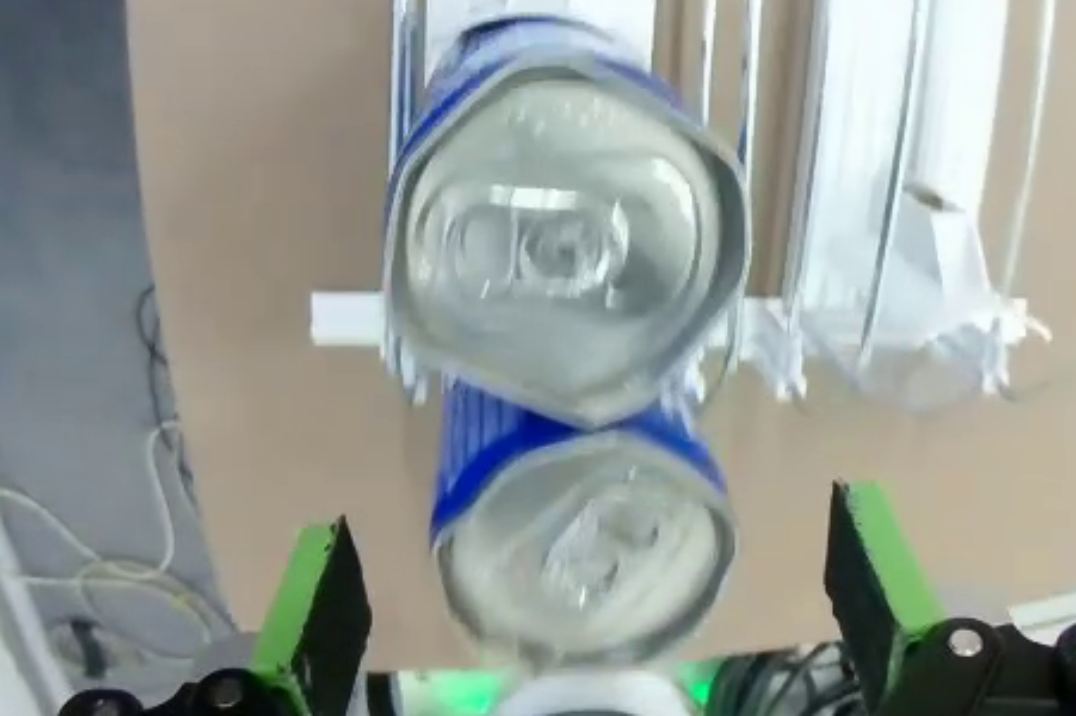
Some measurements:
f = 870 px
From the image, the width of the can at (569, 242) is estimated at 52 millimetres.
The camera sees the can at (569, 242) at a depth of 121 millimetres.
